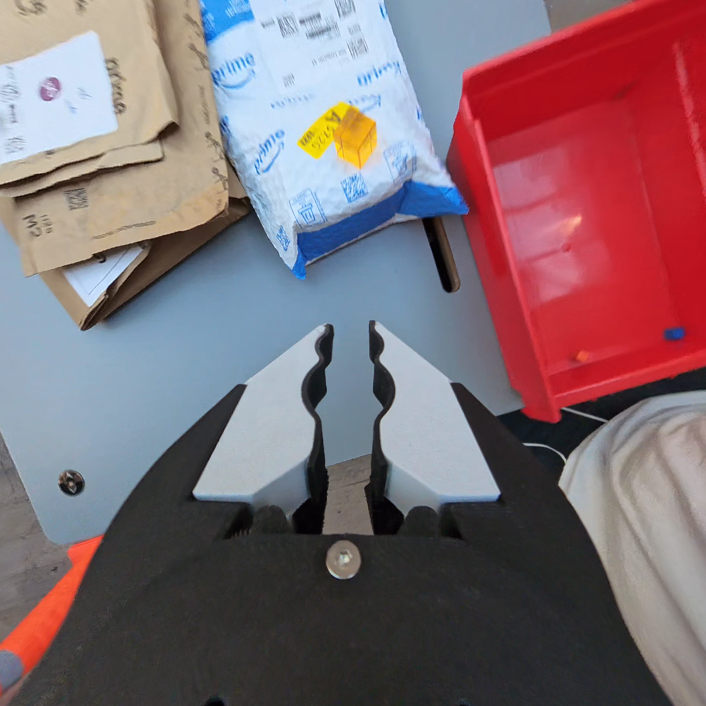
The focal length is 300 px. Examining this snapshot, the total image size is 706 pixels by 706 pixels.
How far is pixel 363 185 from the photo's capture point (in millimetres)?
249

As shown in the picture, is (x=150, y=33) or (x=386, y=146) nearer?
(x=386, y=146)

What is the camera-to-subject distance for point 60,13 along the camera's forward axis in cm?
28.0

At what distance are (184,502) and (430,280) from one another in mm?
321

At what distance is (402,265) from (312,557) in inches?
12.68

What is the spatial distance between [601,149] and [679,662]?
17.99 inches

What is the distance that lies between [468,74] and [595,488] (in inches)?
16.58

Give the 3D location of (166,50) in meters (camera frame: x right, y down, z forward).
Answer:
(-0.176, -0.285, 0.279)

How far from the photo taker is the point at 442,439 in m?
0.076

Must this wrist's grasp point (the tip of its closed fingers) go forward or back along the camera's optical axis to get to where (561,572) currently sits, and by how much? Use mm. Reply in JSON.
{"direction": "back", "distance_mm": 101}

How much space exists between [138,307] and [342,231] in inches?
10.29

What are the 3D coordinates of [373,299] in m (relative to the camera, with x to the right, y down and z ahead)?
(0.024, -0.062, 0.342)

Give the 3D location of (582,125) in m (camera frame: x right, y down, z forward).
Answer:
(0.240, -0.239, 0.310)

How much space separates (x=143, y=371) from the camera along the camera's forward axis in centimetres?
36.1

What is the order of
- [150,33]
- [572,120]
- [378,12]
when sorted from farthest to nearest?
[572,120] > [378,12] > [150,33]

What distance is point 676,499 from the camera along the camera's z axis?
0.834ft

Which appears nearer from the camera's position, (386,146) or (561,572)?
(561,572)

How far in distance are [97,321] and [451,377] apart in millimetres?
416

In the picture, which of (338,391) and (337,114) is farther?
(338,391)

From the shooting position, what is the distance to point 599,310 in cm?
33.0

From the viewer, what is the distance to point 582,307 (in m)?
0.330

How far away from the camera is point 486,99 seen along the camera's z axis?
248 millimetres

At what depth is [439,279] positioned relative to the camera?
33.6 cm

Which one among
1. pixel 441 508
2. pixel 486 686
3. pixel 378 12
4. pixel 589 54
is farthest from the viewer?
pixel 378 12

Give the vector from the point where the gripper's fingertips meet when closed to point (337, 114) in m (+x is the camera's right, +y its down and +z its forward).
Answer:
(-0.013, -0.188, 0.099)

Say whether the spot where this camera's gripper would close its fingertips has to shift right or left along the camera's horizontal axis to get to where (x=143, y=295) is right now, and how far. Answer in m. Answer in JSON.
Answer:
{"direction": "left", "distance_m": 0.248}

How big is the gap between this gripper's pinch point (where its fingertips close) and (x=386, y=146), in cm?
17.9
